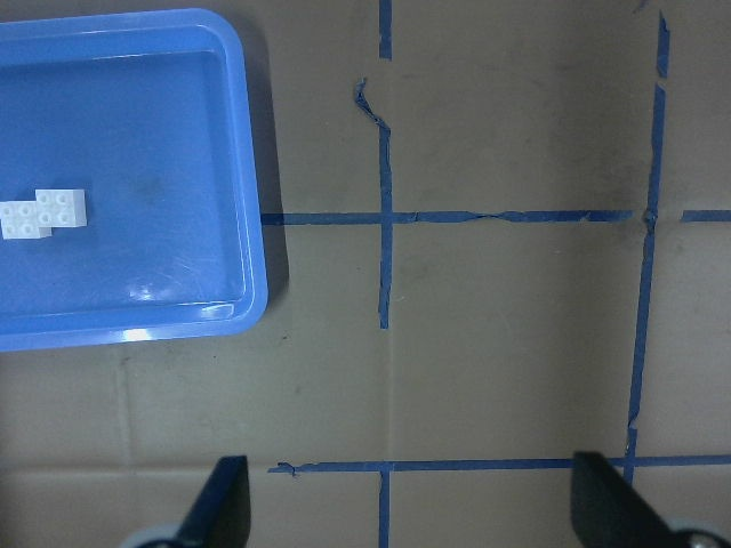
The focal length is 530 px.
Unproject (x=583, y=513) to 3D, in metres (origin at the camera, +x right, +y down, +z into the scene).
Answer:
(0.055, 0.063, 0.137)

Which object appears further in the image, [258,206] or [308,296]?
[308,296]

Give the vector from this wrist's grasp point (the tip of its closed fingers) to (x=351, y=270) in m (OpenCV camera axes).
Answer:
(-0.030, -0.060, 0.317)

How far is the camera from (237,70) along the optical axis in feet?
1.371

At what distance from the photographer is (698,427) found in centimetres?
50.9

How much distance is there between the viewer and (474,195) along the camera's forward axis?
46.7 centimetres

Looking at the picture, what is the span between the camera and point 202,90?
17.68 inches

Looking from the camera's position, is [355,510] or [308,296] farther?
[355,510]

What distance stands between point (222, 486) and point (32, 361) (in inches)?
18.13

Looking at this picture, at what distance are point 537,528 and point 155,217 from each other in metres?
0.471

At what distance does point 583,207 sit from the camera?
1.542 feet

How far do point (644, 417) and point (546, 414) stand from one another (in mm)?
96

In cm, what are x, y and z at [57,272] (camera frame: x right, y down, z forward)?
(-28.4, 0.2, 47.5)

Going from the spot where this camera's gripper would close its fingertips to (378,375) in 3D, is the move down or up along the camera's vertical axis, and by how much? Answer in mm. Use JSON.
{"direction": "down", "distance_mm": 38}

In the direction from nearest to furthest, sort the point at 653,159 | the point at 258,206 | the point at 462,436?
the point at 258,206, the point at 653,159, the point at 462,436

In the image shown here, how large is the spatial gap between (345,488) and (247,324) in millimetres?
194

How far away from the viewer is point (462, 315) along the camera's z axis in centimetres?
48.5

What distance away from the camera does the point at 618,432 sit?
1.665ft

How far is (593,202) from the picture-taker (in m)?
0.469

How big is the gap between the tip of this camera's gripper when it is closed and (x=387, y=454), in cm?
36.8

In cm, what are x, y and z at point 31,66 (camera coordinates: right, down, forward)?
(-28.8, -17.2, 44.4)

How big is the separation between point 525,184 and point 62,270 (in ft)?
1.383

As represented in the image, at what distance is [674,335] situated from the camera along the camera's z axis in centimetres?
49.2

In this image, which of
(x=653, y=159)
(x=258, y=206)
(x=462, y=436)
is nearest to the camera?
(x=258, y=206)

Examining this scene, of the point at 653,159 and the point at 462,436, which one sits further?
the point at 462,436

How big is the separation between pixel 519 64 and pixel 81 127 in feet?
1.242

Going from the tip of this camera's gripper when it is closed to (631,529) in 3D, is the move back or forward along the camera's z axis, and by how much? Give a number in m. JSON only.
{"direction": "back", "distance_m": 0.048}
